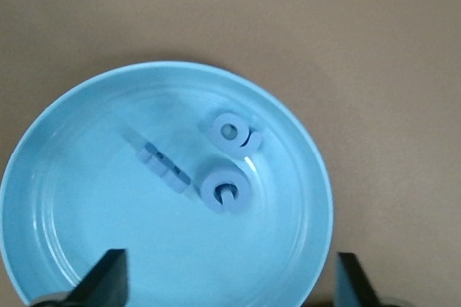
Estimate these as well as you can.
> if the hand moves 10 cm straight ahead, does it still fall short of the blue plate at pixel (85, 184)
(Y/N)
N
> Up-down offset from the TCP line to the blue plate at pixel (85, 184), per the wrist camera? (in centimetres)
up: 2.0 cm
> Sideways move to line up with the blue plate at pixel (85, 184), please. (in centimetres)
left: 9.6 cm
